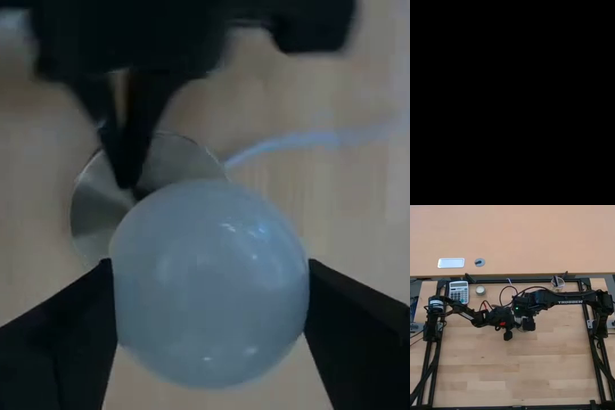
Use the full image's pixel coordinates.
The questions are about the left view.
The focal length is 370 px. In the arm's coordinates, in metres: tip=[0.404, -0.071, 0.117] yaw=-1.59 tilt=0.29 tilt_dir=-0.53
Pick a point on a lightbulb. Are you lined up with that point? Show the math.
Lightbulb: pixel (206, 286)
Spot straight below the gripper: (209, 268)
Error right in the picture ≈ -0.005 m
Error up in the picture ≈ 0.002 m
Picture right, in the arm's axes = (cos(yaw), sin(yaw)) = (cos(-1.59), sin(-1.59)) = (-0.019, -1.000)
Picture up, in the arm's axes = (-sin(yaw), cos(yaw)) = (1.000, -0.019)
Move = error right × picture right + error up × picture up = -0.005 × (-0.019, -1.000) + 0.002 × (1.000, -0.019) = (0.002, 0.005) m
Goal = tip + move = (0.404, -0.071) + (0.002, 0.005) = (0.406, -0.066) m
Length of the move = √(0.002² + 0.005²) = 0.005 m
Lined up (within 0.02 m)? 0.005 < 0.02, so yes
